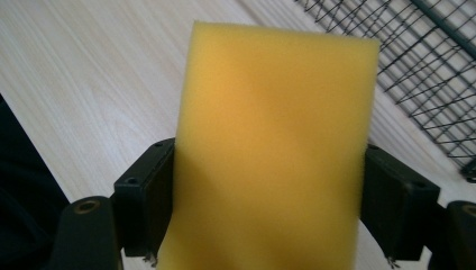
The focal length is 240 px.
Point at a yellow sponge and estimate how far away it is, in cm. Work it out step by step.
Location: (269, 146)
Edges: (176, 144), (363, 166)
Size in pixels = sqrt((363 - 176)^2 + (166 - 144)^2) = 188 px
Real size: about 6.7 cm
Distance from the camera = focal length * real size / size in pixels = 240 * 6.7 / 188 = 8.6 cm
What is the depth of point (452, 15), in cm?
19.3
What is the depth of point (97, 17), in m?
0.221
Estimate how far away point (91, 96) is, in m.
0.211
